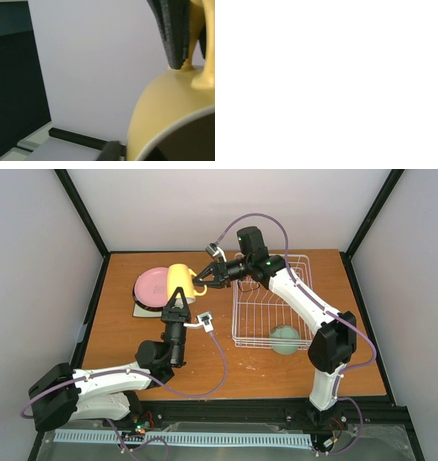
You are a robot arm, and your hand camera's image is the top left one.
### sideways + vertical offset from gripper axis to the pale yellow mug at pixel [214, 109]
A. left 1.0 inches, then down 1.5 inches
B. left 1.0 inches, then up 1.5 inches
C. right 1.0 inches, then down 1.5 inches
D. right 1.0 inches, then up 1.5 inches
D. right 1.0 inches, then up 1.5 inches

